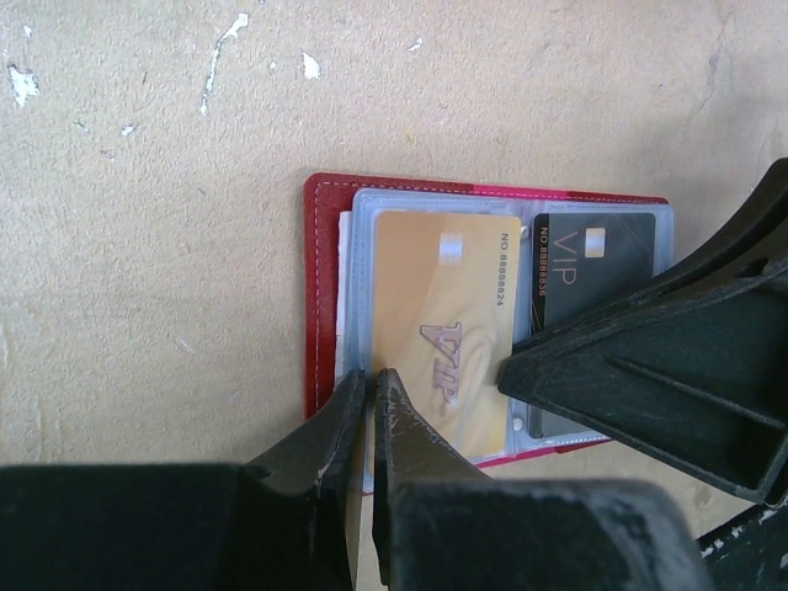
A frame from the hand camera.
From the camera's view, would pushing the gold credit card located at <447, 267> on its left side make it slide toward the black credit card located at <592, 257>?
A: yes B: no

A

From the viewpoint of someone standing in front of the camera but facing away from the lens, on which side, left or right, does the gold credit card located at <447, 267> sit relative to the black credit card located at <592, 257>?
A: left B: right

A

